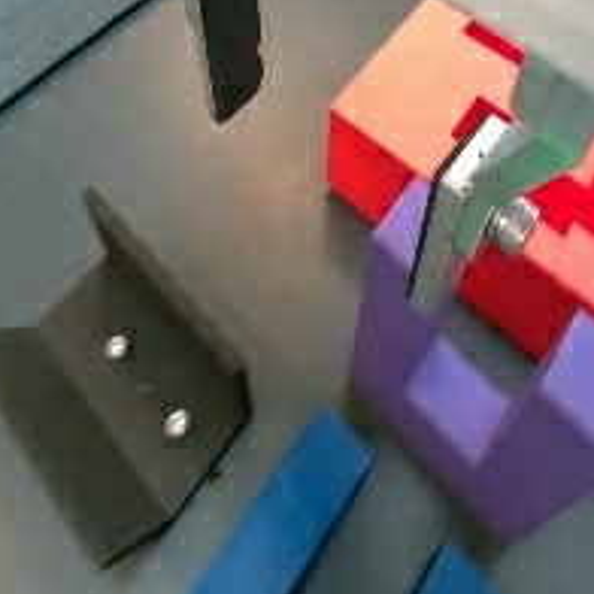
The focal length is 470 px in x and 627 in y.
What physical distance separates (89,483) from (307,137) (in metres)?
0.217

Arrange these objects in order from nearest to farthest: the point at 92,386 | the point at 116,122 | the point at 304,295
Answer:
the point at 92,386 → the point at 304,295 → the point at 116,122

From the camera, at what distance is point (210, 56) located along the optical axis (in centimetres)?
13.6

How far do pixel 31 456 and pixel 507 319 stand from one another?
244 millimetres

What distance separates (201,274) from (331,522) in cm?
13.9

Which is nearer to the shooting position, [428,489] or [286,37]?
[428,489]

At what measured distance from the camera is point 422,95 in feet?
0.904

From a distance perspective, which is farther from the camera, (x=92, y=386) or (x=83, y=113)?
(x=83, y=113)

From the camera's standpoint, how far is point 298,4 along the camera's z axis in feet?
1.309

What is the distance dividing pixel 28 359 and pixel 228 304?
0.356 ft

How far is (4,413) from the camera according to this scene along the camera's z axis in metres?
0.218

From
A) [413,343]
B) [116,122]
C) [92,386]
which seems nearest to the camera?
[413,343]

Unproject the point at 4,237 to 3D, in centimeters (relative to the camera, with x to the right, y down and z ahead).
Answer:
(-18.9, -2.9, 30.2)

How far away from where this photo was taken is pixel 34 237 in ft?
0.991

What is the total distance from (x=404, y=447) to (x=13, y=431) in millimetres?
188

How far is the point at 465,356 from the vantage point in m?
0.268

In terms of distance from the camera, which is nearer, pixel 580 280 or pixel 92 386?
pixel 580 280

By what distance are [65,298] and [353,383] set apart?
17.1 cm

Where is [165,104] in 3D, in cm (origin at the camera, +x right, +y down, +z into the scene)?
(-9.9, -10.8, 35.0)

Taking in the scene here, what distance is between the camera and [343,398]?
0.259 m

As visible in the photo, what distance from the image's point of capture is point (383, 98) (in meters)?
0.274

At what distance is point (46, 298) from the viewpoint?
0.933 feet

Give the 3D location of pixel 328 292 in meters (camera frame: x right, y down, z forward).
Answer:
(0.019, -0.002, 0.285)
